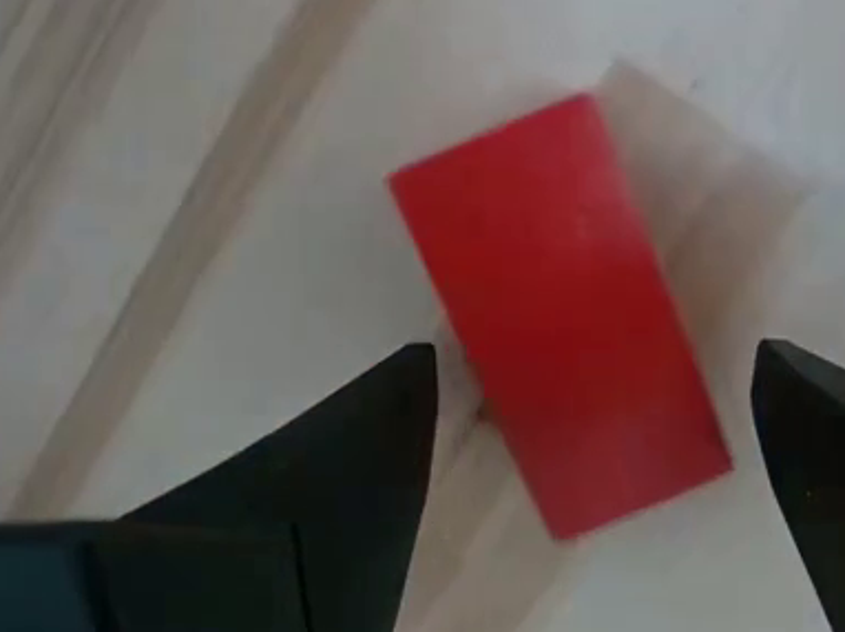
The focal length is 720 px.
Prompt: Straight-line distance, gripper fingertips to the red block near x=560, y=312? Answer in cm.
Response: 1.7

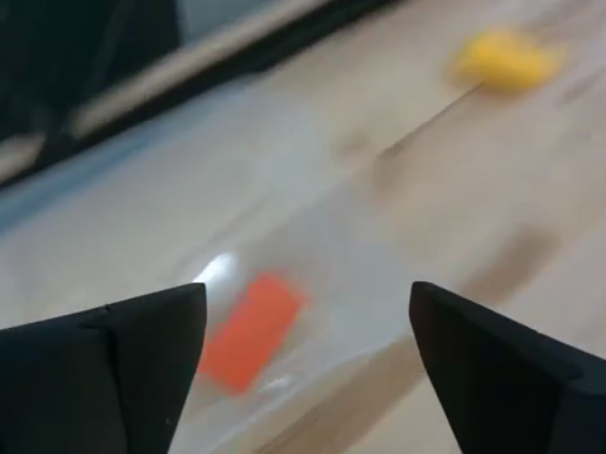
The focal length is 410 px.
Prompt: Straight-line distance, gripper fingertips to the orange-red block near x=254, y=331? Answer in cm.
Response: 11.9

